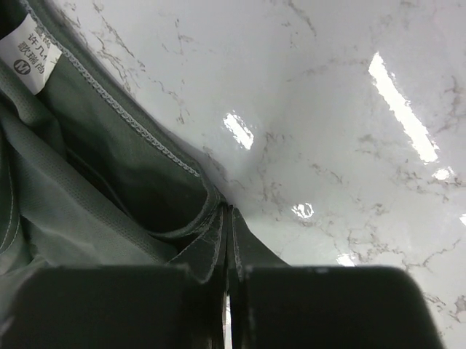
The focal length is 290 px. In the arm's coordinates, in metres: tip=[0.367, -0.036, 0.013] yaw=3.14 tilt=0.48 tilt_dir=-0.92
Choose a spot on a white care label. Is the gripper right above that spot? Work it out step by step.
White care label: at (28, 52)
Spot straight below the gripper: (230, 210)
Offset right in the image: about -0.095 m
Offset up in the image: about 0.077 m
Image right, in the arm's axes = (cos(yaw), sin(yaw)) = (cos(3.14), sin(3.14)) = (-1.000, 0.002)
Image up, in the arm's axes = (-sin(yaw), cos(yaw)) = (-0.002, -1.000)
Move = offset right * image right + offset up * image up = -0.095 * (-1.000, 0.002) + 0.077 * (-0.002, -1.000) = (0.095, -0.077) m
New position = tip + move = (0.367, -0.036) + (0.095, -0.077) = (0.462, -0.113) m
Distance to move = sqrt(0.095^2 + (-0.077)^2) = 0.122 m
Lined up (within 0.02 m)? 0.122 >= 0.02, so no
